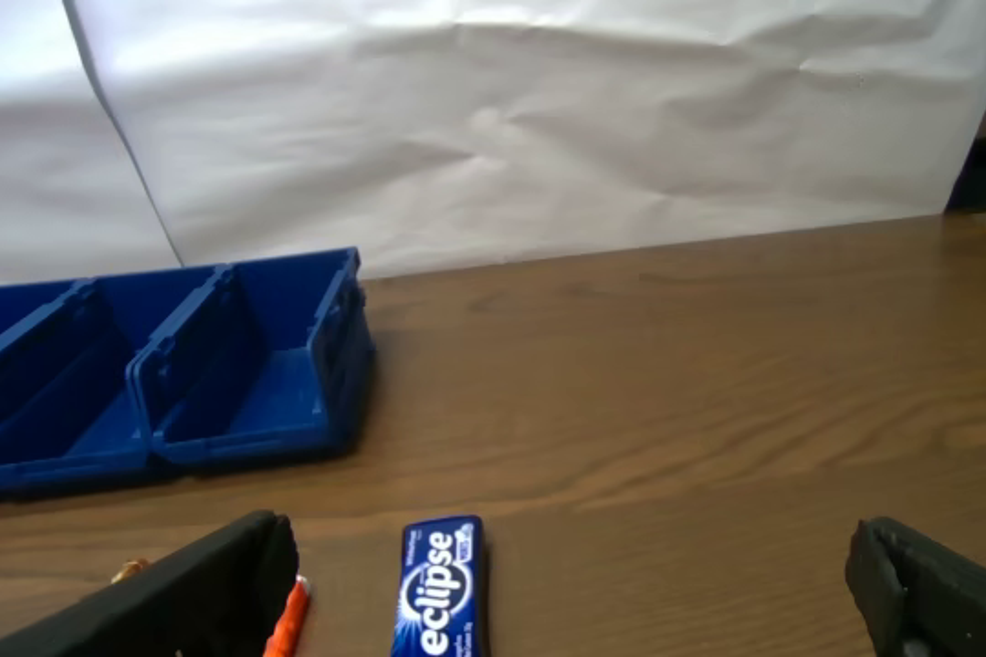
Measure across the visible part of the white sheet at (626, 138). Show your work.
Actual size ≈ 80.4 cm
Endpoints: (130, 138), (972, 138)
Apparent size = 972 - 130 = 842 px
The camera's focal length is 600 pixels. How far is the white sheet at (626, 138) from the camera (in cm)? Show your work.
Depth = focal length · actual size / apparent size = 600 · 80.4 / 842 = 57.3 cm
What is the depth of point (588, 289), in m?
0.560
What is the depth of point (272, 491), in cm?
35.2
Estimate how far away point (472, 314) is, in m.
0.531
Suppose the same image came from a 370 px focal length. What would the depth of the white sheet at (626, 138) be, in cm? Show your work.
Depth = focal length · actual size / apparent size = 370 · 80.4 / 842 = 35.3 cm
